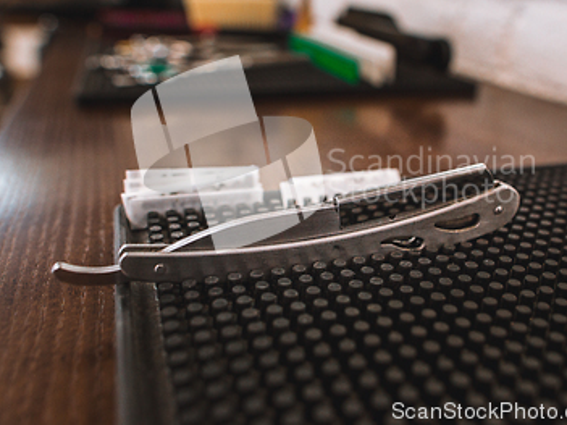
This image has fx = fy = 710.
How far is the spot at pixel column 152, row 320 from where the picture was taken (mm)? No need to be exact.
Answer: 188 millimetres
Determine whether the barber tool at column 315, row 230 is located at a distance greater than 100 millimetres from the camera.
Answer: yes
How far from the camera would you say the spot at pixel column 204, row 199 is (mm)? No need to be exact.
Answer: 248 millimetres
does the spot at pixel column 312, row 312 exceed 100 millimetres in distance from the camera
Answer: yes
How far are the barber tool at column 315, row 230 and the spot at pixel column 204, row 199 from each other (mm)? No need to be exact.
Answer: 47 millimetres
